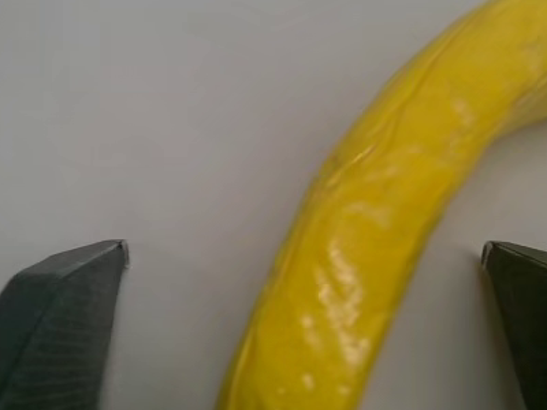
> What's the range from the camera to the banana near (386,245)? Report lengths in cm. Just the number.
7.2
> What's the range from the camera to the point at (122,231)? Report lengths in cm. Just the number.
10.2
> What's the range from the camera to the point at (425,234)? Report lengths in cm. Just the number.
7.7
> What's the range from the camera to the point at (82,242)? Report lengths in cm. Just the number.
10.1
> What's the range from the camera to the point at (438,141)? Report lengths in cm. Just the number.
7.6
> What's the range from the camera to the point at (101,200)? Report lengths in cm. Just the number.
10.5
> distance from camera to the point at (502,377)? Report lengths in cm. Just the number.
9.1
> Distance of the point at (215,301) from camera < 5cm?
No
